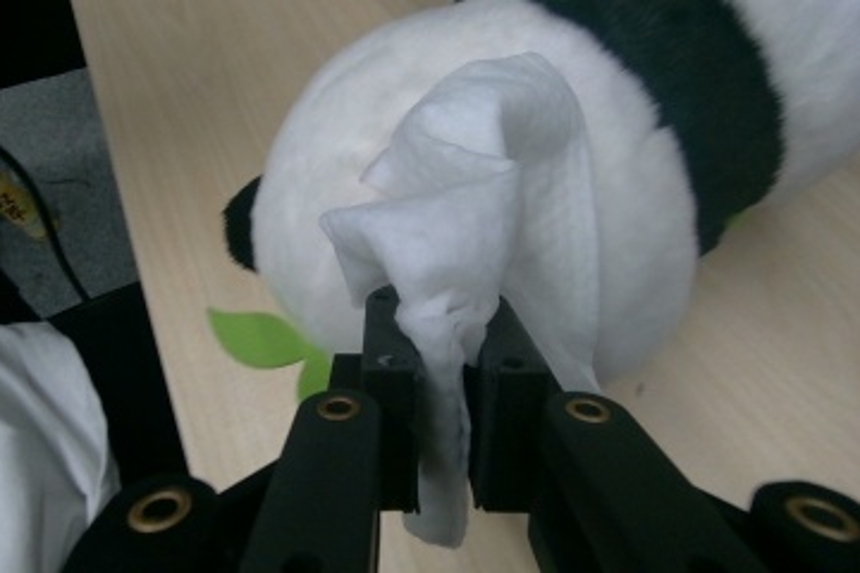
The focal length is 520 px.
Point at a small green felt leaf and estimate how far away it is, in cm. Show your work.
Pixel: (261, 340)
Opposite edges: (254, 366), (259, 314)
Span in the image = sqrt((259 - 254)^2 + (366 - 314)^2) = 52 px
True span ≈ 2.4 cm
Distance from the camera = focal length * true span / span in the image = 520 * 2.4 / 52 = 24.0 cm
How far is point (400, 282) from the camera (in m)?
0.085
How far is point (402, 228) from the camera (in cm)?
8.3
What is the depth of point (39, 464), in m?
0.295
